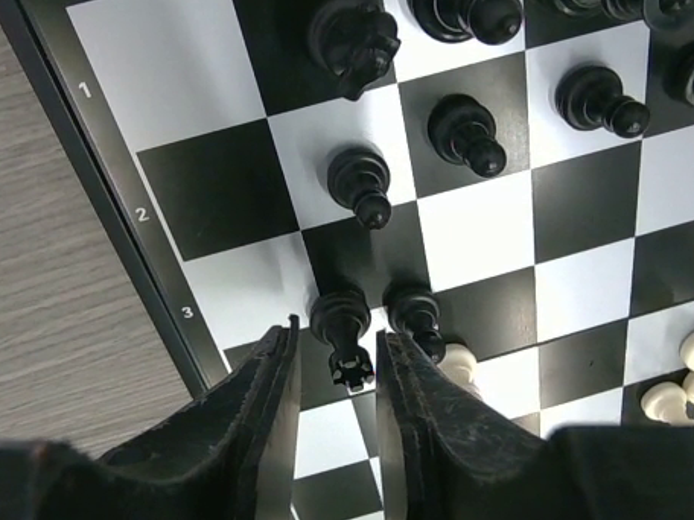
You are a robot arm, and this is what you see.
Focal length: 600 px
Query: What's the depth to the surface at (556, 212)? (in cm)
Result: About 16.7 centimeters.
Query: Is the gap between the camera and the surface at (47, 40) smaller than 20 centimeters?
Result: Yes.
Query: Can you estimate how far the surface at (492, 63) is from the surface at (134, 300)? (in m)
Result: About 0.120 meters.
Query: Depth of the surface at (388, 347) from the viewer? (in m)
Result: About 0.120 meters.
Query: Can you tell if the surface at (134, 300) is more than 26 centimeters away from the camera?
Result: No.
